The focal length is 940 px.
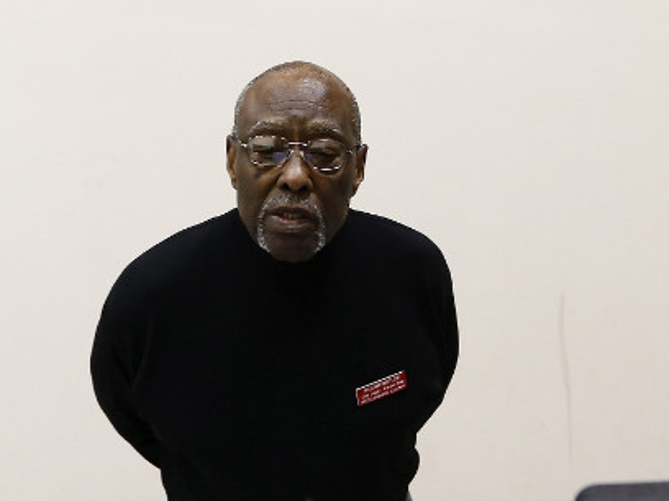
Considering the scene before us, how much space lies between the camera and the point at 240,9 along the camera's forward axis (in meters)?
2.34

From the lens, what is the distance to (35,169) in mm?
2138

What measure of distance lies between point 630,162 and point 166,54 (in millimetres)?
1231

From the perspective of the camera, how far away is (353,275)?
138cm

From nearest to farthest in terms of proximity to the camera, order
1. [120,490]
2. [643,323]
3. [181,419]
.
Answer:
[181,419] → [120,490] → [643,323]

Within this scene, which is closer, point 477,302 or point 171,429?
point 171,429

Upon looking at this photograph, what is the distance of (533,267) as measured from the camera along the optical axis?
2.39 meters

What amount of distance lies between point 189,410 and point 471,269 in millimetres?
1196

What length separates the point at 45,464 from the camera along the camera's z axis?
2024mm

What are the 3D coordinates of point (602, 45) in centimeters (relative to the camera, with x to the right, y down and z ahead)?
(71, -55, 257)

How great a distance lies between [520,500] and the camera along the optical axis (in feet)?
7.61

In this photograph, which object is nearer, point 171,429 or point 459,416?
point 171,429

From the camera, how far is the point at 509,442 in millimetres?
2286

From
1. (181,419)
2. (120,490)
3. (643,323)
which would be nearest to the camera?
(181,419)

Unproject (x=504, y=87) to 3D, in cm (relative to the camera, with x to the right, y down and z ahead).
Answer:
(44, -42, 247)

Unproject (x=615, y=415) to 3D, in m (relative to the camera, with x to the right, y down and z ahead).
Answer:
(0.70, 0.41, 2.36)

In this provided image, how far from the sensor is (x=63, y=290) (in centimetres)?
210

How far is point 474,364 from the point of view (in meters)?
2.31

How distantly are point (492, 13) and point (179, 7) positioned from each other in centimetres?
82

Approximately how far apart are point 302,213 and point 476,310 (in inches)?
45.2

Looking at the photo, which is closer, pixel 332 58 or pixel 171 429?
pixel 171 429

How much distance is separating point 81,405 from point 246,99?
1.04 meters

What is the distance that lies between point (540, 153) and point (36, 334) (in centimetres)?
133
